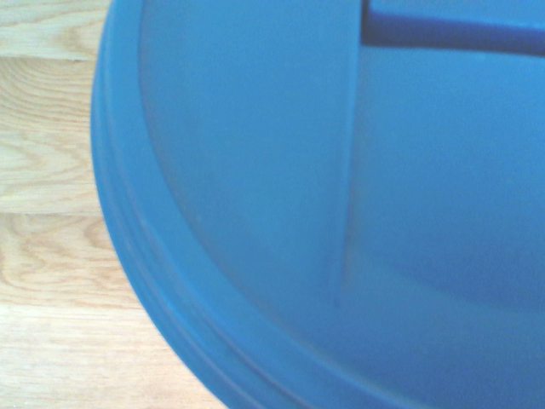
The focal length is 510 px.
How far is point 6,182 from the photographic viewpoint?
11.55 inches

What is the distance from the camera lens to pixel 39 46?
32.2 centimetres

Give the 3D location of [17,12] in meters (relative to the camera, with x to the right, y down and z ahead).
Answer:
(-0.162, -0.119, 0.329)

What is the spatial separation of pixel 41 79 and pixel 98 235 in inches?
4.20

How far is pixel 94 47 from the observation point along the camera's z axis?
1.058 ft

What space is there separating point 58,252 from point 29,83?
109mm

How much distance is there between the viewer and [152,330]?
0.268m

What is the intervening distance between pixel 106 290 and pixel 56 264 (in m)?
0.031

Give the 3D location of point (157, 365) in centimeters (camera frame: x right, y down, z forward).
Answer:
(-5.8, 8.4, 26.3)

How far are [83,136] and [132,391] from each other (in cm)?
14.5

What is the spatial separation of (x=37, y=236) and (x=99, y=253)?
0.036m

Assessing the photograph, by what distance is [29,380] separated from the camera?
0.854ft

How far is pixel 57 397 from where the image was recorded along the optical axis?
0.258 metres

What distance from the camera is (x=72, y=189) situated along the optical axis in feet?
0.960

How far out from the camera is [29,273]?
27.7cm

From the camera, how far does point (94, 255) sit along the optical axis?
28.0 centimetres

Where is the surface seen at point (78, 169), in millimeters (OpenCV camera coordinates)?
(-111, -17, 296)

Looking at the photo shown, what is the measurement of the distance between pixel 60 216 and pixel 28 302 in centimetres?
4.8
